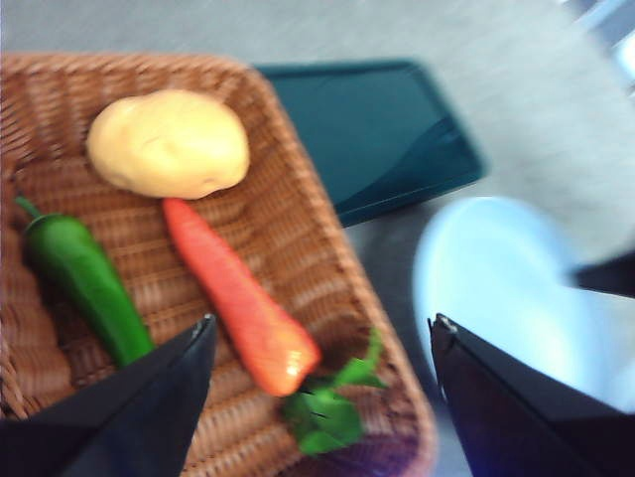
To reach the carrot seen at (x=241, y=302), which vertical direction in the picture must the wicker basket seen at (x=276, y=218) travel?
down
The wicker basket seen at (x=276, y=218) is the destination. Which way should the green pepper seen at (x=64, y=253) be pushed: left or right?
right
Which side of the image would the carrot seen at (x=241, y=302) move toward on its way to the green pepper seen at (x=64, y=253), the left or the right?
left
